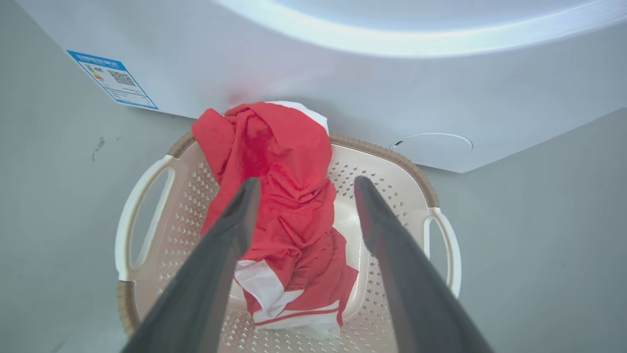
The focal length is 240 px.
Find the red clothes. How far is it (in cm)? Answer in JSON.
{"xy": [279, 195], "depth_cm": 31.4}
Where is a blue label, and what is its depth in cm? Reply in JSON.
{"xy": [112, 78], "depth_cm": 32.6}
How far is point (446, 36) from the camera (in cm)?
20.7
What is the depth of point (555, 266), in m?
0.434
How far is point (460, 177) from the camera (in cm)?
46.9
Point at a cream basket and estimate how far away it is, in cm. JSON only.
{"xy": [146, 182], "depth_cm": 21.3}
